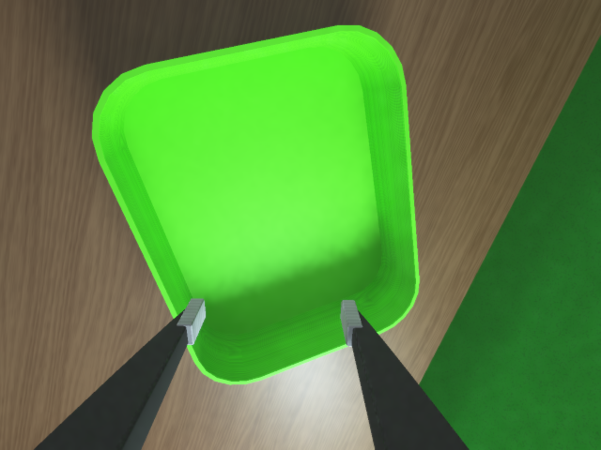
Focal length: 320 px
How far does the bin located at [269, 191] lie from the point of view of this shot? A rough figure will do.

33 centimetres.

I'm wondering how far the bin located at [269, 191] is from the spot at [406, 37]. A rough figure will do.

21 centimetres.

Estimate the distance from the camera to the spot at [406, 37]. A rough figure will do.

32 centimetres.

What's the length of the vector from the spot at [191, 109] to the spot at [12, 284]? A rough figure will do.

23 centimetres.

